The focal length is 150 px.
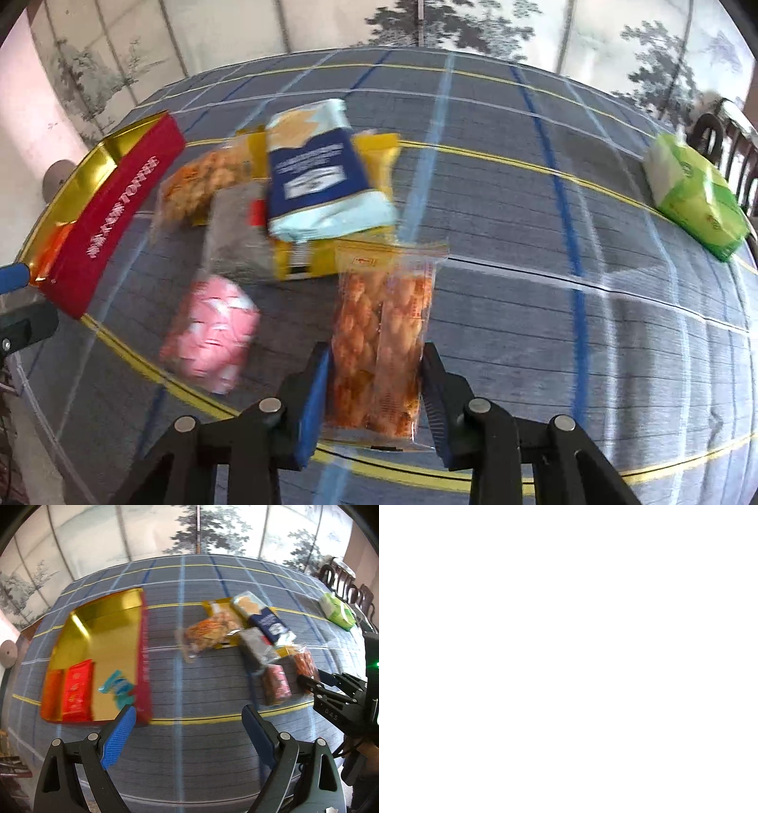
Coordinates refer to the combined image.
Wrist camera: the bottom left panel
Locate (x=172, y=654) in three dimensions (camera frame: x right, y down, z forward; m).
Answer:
(-0.025, -0.017, 0.217)

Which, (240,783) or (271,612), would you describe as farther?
(271,612)

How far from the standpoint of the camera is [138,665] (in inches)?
6.01

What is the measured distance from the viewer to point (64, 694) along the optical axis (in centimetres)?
17.0

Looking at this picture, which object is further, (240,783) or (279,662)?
(279,662)

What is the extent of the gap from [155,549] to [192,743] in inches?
42.41

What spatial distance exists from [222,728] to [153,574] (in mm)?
425

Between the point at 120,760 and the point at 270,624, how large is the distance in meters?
0.292

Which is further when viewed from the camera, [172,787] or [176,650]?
[176,650]

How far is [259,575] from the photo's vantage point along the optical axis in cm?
35.6

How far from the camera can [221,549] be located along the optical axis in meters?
0.746

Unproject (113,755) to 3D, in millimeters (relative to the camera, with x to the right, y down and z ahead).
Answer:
(-43, 52, 65)

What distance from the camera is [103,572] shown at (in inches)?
16.44

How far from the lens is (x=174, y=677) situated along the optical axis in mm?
199

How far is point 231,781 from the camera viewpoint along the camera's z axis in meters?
0.127

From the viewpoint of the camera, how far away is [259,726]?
7.7 centimetres

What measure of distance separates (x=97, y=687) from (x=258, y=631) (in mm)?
261

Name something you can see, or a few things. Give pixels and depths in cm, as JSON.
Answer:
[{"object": "red packet", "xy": [77, 690], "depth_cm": 17.4}, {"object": "gold tin", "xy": [104, 637], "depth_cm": 24.2}]
